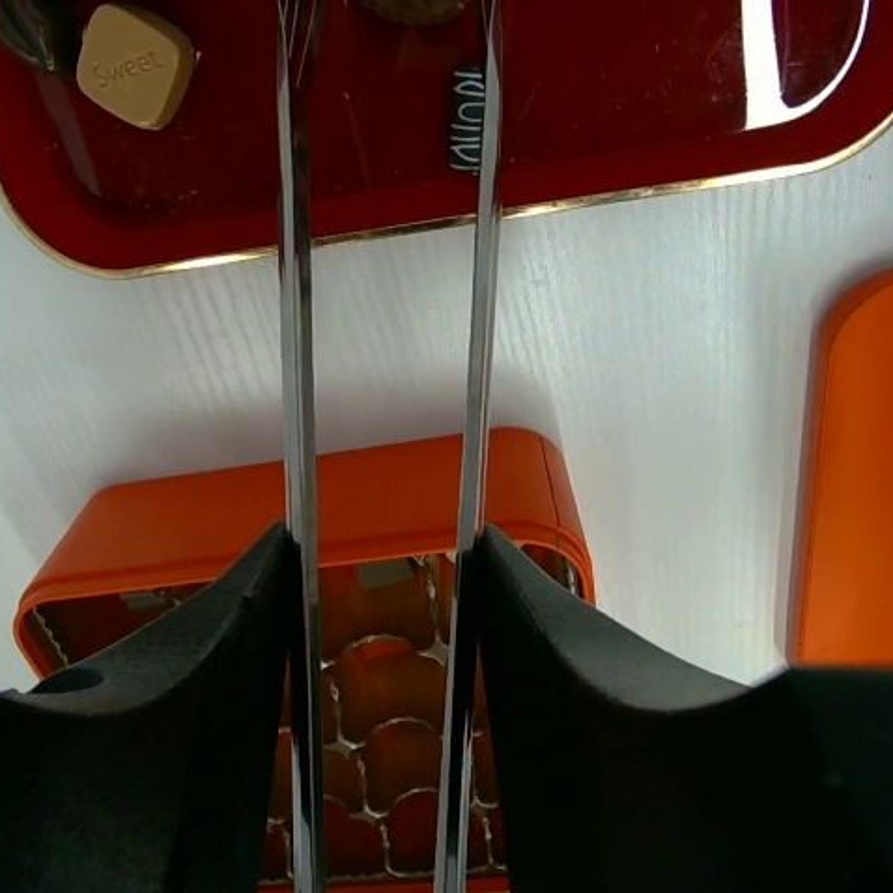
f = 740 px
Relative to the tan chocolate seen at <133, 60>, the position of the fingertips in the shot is lower.
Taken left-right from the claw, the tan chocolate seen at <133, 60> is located 63 mm to the left.
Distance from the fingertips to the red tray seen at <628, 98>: 136 mm.
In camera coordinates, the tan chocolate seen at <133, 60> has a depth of 184 mm.
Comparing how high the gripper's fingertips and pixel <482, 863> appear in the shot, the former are higher.
